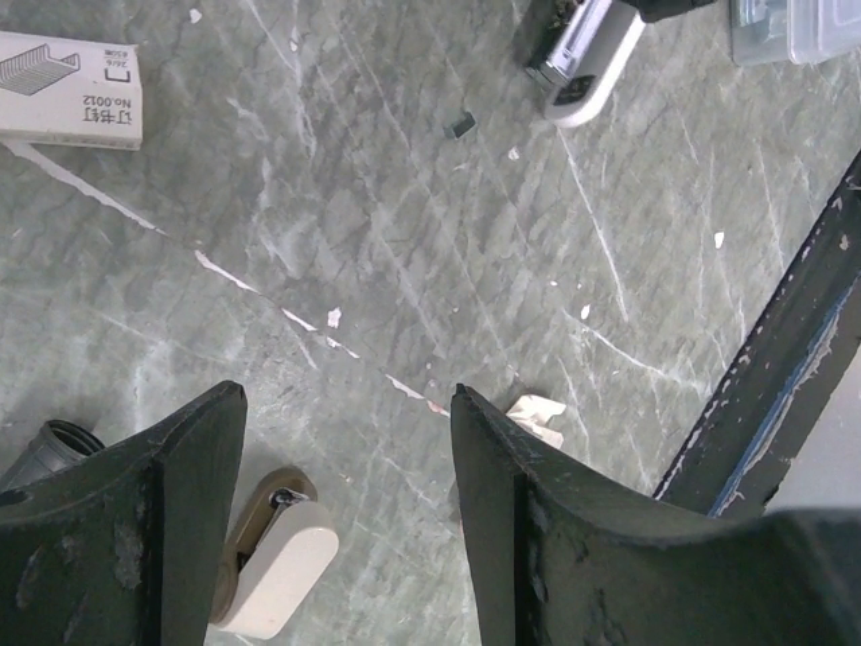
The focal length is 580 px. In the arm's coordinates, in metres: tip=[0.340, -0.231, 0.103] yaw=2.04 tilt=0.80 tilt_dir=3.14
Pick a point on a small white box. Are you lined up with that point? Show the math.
Small white box: pixel (24, 88)
Where the gripper would land, going straight down: (258, 328)
Error right in the image ≈ -0.072 m
Error up in the image ≈ 0.080 m
Image right, in the arm's axes = (cos(yaw), sin(yaw)) = (cos(2.04), sin(2.04)) = (-0.452, 0.892)
Image up, in the arm's axes = (-sin(yaw), cos(yaw)) = (-0.892, -0.452)
Move = error right · image right + error up · image up = -0.072 · (-0.452, 0.892) + 0.080 · (-0.892, -0.452) = (-0.039, -0.100) m
Goal = tip + move = (0.340, -0.231) + (-0.039, -0.100) = (0.301, -0.331) m
Distance to move = √((-0.039)² + (-0.100)²) = 0.107 m
Lined up (within 0.02 m)? 0.107 ≥ 0.02, so no
